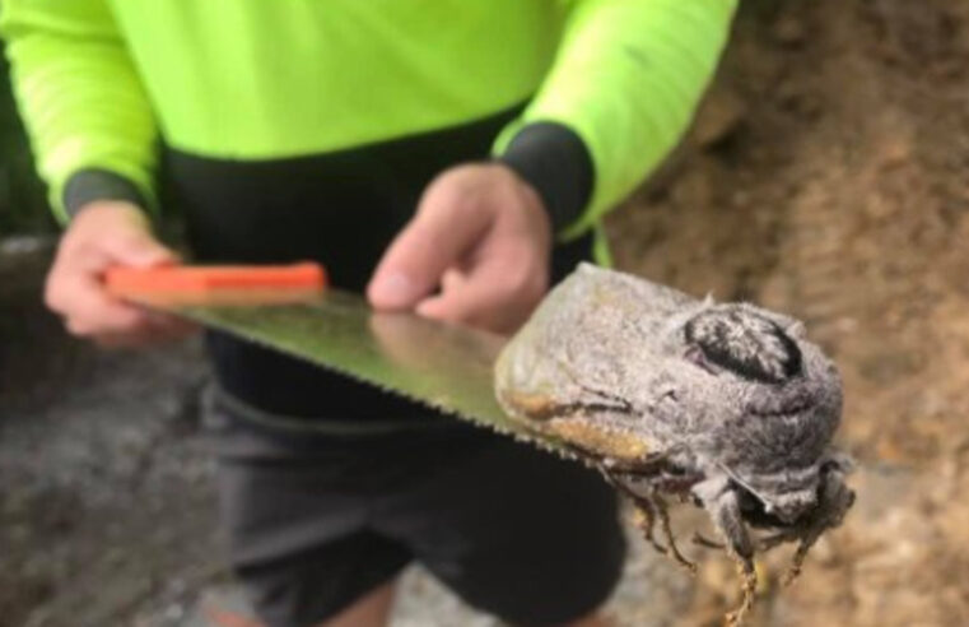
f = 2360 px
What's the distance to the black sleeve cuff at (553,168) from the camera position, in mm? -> Around 1735 millimeters.
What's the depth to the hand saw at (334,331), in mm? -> Around 1649 millimeters.
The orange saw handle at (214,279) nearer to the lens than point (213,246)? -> yep
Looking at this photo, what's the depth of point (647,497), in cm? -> Point (647,497) sits about 138.4 centimeters away.
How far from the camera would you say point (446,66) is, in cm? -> 189.1 centimeters or so.
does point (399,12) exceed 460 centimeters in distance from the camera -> nope
